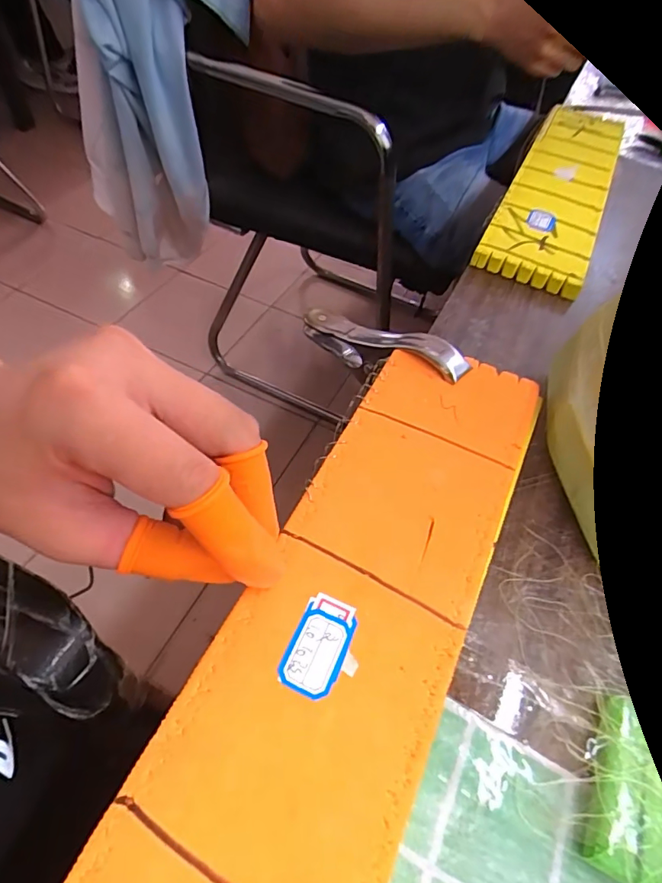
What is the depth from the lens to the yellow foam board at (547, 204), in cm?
45.0
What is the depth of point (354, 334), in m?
0.289
